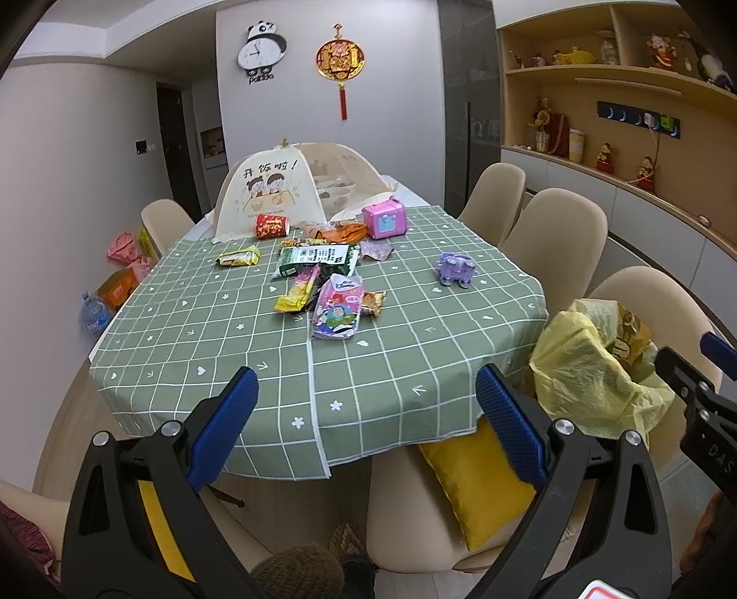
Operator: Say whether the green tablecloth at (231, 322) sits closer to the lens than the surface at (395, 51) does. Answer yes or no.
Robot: Yes.
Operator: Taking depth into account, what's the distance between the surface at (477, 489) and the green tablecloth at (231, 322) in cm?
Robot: About 52.2 cm.
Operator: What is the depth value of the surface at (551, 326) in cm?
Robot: About 35.0 cm.
